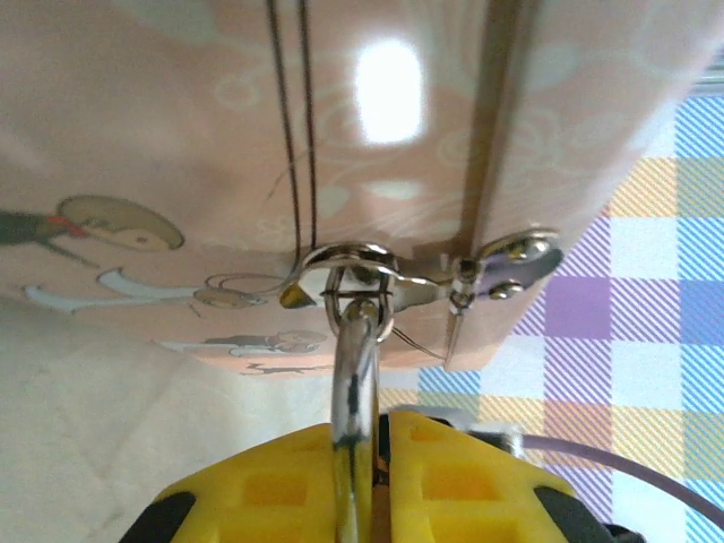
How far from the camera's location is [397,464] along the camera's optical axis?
0.070 m

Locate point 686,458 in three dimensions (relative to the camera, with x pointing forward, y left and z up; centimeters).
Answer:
(58.1, -43.7, -24.6)

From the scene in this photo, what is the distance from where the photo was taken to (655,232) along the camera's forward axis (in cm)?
62.2

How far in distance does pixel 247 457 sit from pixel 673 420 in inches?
27.60

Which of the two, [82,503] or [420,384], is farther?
[420,384]

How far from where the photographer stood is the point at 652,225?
0.624 metres

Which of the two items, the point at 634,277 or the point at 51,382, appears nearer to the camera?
the point at 51,382

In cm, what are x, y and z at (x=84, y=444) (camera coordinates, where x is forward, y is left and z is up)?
(12.1, 7.5, -4.7)

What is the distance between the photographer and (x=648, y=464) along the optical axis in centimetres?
58.7

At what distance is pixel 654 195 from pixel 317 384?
1.853ft

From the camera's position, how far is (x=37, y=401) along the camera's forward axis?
4.19 inches

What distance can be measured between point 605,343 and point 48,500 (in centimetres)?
66.2

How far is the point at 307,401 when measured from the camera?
1.115 ft

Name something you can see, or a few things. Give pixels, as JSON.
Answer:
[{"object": "clasp ring", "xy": [351, 266]}]

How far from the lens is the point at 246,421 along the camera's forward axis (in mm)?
229

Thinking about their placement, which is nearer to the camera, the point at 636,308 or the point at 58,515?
the point at 58,515

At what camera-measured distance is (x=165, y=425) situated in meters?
0.159

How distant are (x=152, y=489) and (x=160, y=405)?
0.093ft
